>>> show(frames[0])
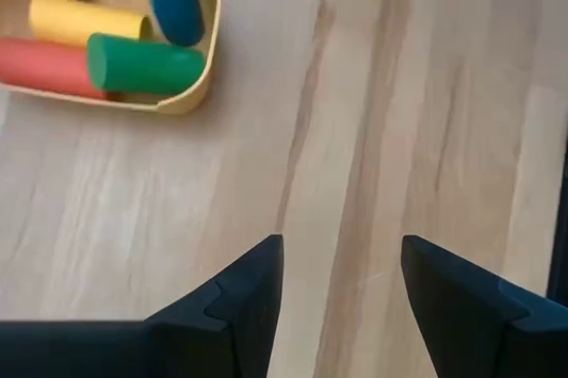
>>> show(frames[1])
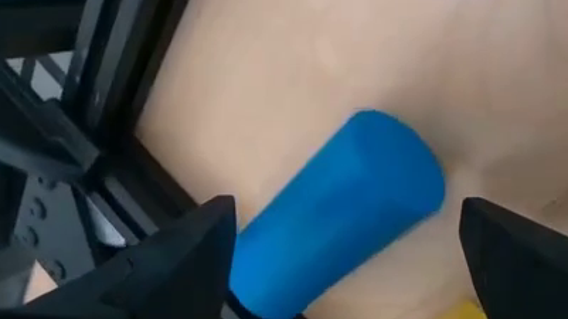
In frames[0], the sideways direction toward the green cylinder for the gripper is left.
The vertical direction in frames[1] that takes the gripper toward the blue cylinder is up.
